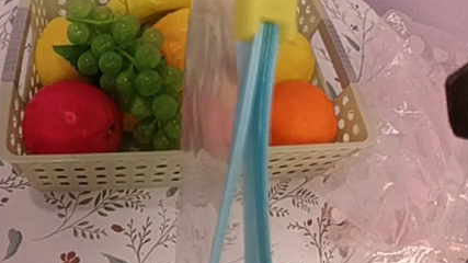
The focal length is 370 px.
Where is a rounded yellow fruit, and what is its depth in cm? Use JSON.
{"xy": [54, 69], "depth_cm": 29.2}
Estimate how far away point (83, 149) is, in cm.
25.4
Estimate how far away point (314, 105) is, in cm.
30.1
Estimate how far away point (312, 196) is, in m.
0.344
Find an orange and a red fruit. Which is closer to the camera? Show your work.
Orange: pixel (305, 118), depth ≈ 29.6 cm
Red fruit: pixel (71, 118), depth ≈ 25.2 cm
Compare the depths: 25.2 < 29.6
Answer: red fruit
